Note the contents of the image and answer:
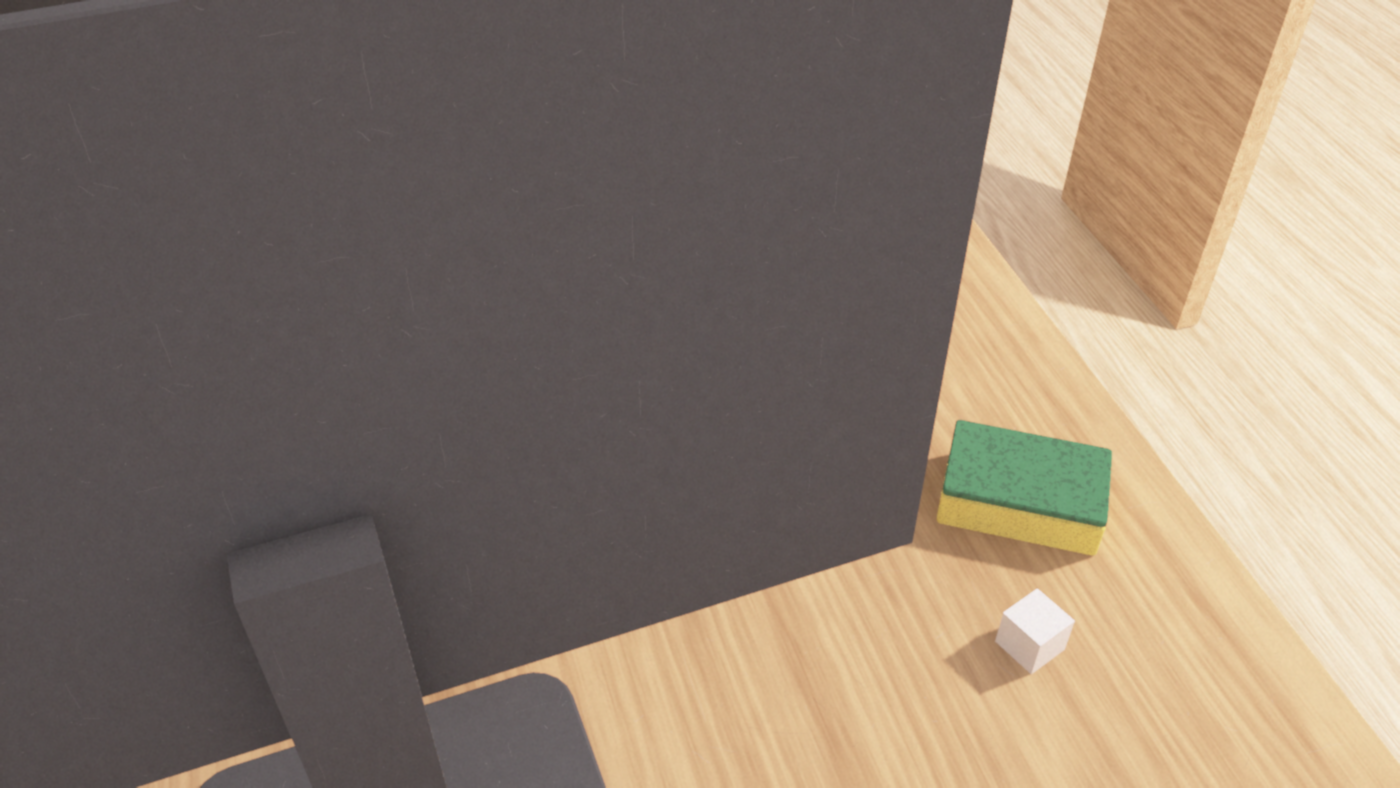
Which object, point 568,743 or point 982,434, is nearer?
point 568,743

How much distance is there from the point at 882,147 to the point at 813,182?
2.9 centimetres

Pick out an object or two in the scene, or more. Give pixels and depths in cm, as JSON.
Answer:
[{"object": "cube", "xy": [1034, 631], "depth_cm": 75.6}]

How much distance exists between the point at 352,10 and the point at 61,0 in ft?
2.79

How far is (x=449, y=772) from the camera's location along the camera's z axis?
0.71 m

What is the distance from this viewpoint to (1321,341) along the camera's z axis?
6.790ft

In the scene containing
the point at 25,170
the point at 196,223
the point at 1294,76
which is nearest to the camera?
the point at 25,170

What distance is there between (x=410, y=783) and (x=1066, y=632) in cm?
40.0

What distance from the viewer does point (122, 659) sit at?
50.0 cm

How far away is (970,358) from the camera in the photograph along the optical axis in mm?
973

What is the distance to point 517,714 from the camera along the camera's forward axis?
2.423 ft

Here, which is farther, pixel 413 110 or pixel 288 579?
pixel 288 579

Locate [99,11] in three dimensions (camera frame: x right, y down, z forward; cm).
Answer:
(-16.0, -10.2, 33.7)

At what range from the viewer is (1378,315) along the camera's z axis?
6.943 feet

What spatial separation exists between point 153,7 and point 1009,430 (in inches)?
25.64

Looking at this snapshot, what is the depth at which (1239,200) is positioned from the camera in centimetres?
191.8

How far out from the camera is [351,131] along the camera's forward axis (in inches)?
15.19

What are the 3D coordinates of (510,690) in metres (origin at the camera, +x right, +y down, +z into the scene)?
(-0.112, 0.175, 0.750)
